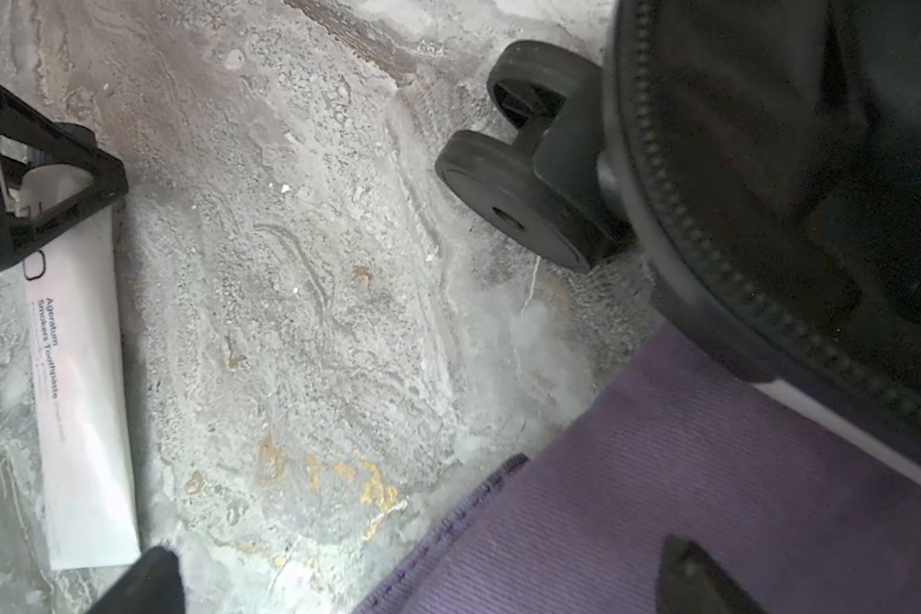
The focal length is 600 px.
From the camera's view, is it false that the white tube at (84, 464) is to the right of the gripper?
Yes.

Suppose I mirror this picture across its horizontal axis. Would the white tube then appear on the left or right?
Left.

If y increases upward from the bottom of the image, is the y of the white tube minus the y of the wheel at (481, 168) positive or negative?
Negative.

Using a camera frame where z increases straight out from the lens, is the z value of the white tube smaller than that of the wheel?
No.

